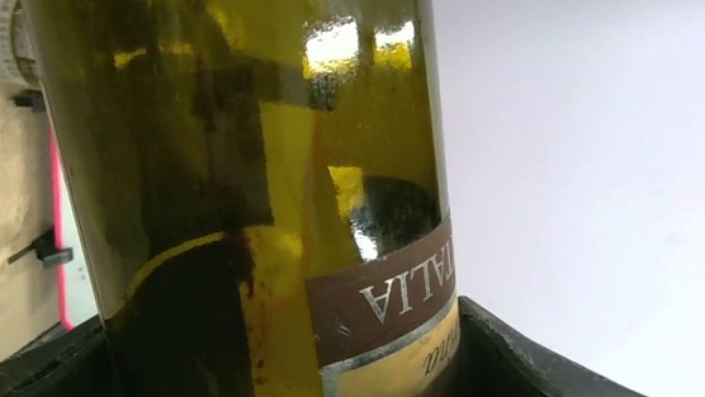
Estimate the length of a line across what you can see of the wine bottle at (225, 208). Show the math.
Real size ≈ 6.3 cm
Edge pixels: (78, 221), (443, 189)
Apparent size = √((443 - 78)² + (221 - 189)²) = 366 px
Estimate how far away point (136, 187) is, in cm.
8.1
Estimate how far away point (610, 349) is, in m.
0.785
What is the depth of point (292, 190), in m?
0.080
